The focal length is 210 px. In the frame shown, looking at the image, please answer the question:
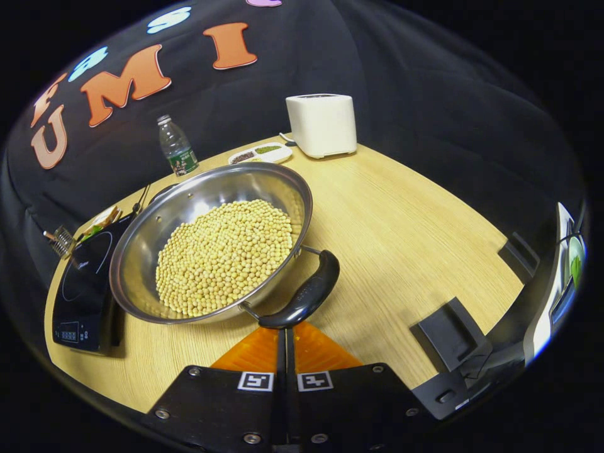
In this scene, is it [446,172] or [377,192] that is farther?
[446,172]

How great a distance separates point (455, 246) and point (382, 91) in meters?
0.718

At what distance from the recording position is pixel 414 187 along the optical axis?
0.288 meters

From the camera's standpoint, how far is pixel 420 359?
11.1 centimetres

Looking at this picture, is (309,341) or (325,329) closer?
(309,341)

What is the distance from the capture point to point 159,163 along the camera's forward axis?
22.65 inches

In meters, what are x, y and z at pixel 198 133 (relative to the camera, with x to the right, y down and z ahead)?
(-0.364, -0.391, 0.586)

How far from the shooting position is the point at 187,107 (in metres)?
0.501

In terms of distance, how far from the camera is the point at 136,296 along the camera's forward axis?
5.95 inches

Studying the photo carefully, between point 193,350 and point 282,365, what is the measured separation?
0.443ft

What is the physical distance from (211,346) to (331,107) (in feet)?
1.495

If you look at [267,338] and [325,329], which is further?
[325,329]

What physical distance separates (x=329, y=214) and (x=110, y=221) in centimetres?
56.7

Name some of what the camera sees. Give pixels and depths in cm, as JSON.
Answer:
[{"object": "counter", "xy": [401, 233], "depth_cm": 22.3}]

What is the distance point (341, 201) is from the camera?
290 mm

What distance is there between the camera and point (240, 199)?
0.294 metres

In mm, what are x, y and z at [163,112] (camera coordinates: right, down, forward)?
(-464, -458, 464)

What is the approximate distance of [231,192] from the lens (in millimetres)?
292
